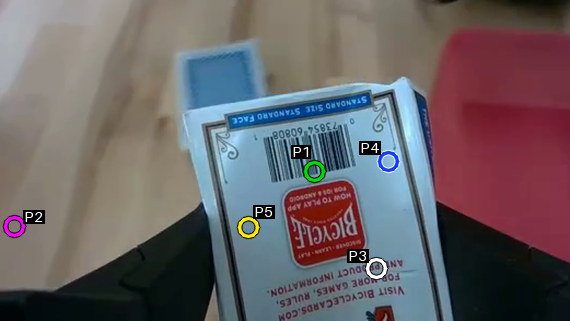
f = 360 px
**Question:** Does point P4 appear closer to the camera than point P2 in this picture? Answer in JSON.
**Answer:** {"answer": true}

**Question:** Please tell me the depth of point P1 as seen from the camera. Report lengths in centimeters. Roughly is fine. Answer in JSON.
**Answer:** {"answer_cm": 9}

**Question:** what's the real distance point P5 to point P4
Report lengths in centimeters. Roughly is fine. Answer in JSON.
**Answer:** {"answer_cm": 4}

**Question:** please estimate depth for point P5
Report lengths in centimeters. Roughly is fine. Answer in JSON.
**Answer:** {"answer_cm": 9}

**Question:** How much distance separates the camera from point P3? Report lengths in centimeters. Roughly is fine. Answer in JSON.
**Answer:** {"answer_cm": 9}

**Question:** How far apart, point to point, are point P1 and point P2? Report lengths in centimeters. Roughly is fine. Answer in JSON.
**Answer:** {"answer_cm": 25}

